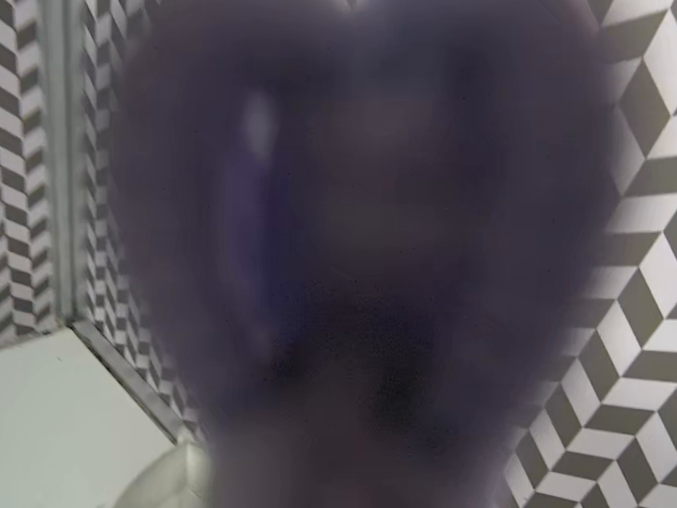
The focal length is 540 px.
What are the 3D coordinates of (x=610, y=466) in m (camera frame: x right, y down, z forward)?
(0.163, 0.120, 0.312)

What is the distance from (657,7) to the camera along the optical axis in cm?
27.3

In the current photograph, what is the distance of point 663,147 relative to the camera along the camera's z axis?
278 mm

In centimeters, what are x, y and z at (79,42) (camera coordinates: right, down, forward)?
(-25.6, -19.0, 55.8)

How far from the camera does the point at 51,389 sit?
602mm

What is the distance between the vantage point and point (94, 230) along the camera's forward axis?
64.4 cm

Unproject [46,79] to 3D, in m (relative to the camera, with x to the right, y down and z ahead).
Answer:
(-0.298, -0.161, 0.568)

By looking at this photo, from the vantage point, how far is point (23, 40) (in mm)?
539

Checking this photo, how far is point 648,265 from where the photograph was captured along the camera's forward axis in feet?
0.95

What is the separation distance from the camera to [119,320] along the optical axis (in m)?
0.64

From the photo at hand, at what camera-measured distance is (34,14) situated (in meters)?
0.54

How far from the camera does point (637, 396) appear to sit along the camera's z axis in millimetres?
299
